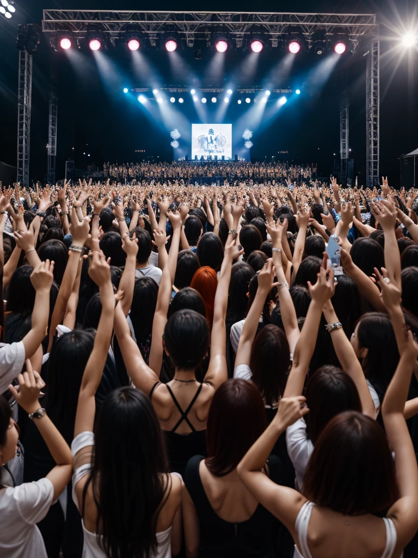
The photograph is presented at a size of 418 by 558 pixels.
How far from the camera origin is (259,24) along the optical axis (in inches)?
474

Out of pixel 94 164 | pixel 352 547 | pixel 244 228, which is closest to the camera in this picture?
pixel 352 547

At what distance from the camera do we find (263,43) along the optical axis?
1230 cm

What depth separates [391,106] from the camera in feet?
46.1

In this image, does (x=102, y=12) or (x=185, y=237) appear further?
(x=102, y=12)

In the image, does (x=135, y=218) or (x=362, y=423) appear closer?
(x=362, y=423)

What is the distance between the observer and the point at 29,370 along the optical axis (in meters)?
1.46

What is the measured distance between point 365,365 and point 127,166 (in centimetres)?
1801

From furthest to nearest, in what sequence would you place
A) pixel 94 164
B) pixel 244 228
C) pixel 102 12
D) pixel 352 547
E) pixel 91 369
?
pixel 94 164
pixel 102 12
pixel 244 228
pixel 91 369
pixel 352 547

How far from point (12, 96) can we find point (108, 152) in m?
6.05

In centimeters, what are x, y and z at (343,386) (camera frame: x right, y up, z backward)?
(41, -33, -152)

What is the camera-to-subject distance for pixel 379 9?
12.9 m

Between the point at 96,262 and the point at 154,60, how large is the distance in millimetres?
16090

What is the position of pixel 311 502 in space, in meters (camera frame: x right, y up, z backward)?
(0.25, -0.55, -1.22)

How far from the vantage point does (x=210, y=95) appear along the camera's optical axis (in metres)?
19.9

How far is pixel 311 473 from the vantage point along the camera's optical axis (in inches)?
47.2

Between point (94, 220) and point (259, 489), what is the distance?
274 centimetres

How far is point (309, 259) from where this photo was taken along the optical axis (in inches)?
117

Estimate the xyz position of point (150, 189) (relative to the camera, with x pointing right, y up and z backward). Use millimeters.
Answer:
(-1203, 1841, -10148)

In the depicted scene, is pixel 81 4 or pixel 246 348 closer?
pixel 246 348

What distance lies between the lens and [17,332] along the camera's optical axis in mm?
2379

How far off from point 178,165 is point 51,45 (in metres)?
6.90

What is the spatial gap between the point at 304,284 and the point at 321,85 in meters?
15.4
